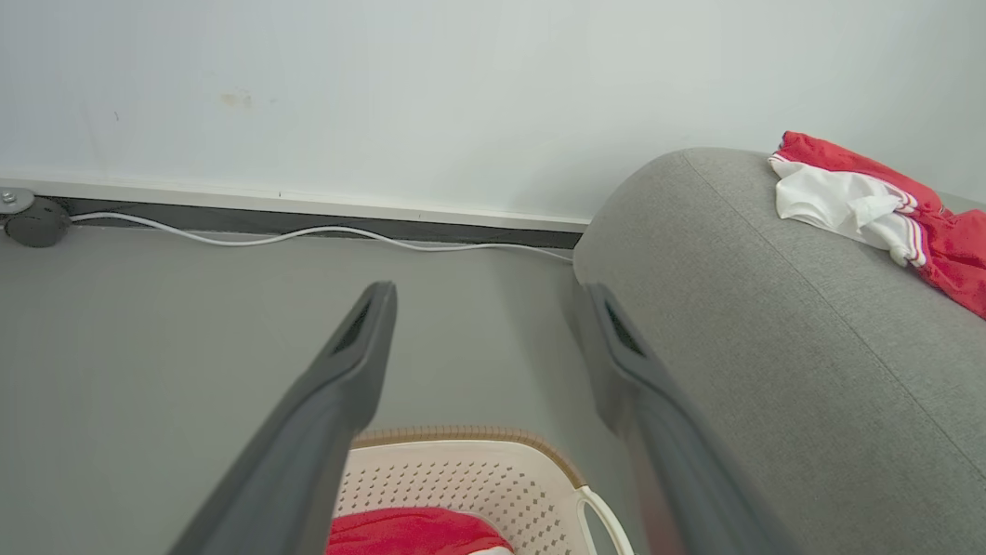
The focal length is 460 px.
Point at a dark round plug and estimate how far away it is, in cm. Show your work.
Position in the image: (38, 224)
Edges: (17, 242), (64, 209)
Size in pixels = sqrt((64 - 17)**2 + (242 - 209)**2) = 57 px
Physical size ~ 6.0 cm
Depth = focal length * physical size / size in pixels = 460 * 6.0 / 57 = 48.4 cm
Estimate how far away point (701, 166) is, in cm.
48.2
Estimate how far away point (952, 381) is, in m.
0.309
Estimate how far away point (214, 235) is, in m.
0.559
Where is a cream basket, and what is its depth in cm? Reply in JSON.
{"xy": [480, 472], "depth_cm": 38.2}
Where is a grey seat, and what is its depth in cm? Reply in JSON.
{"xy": [807, 398], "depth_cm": 34.6}
